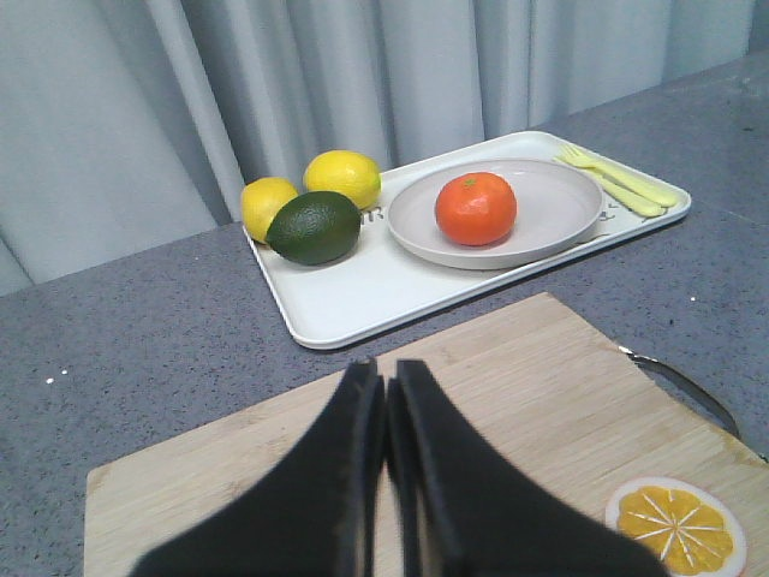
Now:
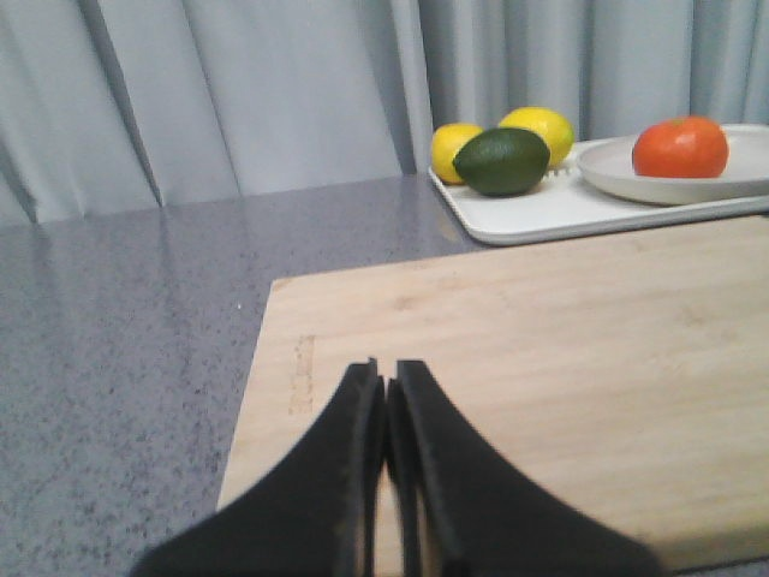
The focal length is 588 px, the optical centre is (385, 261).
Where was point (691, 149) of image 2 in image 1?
[485, 212]
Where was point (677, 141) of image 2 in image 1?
[471, 204]
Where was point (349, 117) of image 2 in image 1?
[142, 179]
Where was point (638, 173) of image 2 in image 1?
[443, 236]
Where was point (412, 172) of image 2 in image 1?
[226, 221]
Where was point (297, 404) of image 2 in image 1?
out of view
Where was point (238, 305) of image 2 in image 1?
[54, 502]
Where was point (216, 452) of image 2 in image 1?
out of view
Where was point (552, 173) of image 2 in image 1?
[366, 217]
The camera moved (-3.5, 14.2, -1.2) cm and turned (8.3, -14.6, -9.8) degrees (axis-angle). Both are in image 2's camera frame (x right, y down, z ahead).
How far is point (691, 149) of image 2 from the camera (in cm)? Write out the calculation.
In image 1: (485, 212)
Lens distortion: small
With the camera's turn undone = (485, 212) rotated by (-8.3, 14.6, 9.8) degrees = (650, 330)
Shift in y = 330 − 149 = 181 px
Pixels from centre = 330 − 261 = 69 px
Depth = (focal length × move down − pixels from centre × move ahead) / shift = (588 × 14.2 − 69 × (-1.2)) / 181 = (8349.6 − (-82.8)) / 181 = 8432.4 / 181 = 46.6 cm
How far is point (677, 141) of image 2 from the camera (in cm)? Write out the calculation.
In image 1: (471, 204)
Lens distortion: small
With the camera's turn undone = (471, 204) rotated by (-8.3, 14.6, 9.8) degrees = (635, 318)
Shift in y = 318 − 141 = 177 px
Pixels from centre = 318 − 261 = 57 px
Depth = (focal length × move down − pixels from centre × move ahead) / shift = (588 × 14.2 − 57 × (-1.2)) / 177 = (8349.6 − (-68.4)) / 177 = 8418 / 177 = 47.6 cm
